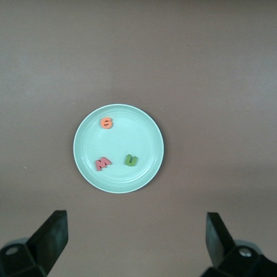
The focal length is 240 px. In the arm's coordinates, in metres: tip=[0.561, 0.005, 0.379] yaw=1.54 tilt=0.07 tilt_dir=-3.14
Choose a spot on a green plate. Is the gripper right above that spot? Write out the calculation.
Green plate: pixel (140, 130)
Going straight down, the gripper lands at: (148, 149)
Error right in the image ≈ -0.018 m
Error up in the image ≈ 0.043 m
Image right, in the arm's axes = (cos(yaw), sin(yaw)) = (cos(1.54), sin(1.54)) = (0.031, 1.000)
Image up, in the arm's axes = (-sin(yaw), cos(yaw)) = (-1.000, 0.031)
Move = error right · image right + error up · image up = -0.018 · (0.031, 1.000) + 0.043 · (-1.000, 0.031) = (-0.044, -0.017) m
New position = tip + move = (0.561, 0.005) + (-0.044, -0.017) = (0.517, -0.012) m
Distance to move = √((-0.044)² + (-0.017)²) = 0.047 m
Lined up (within 0.02 m)? 0.047 ≥ 0.02, so no
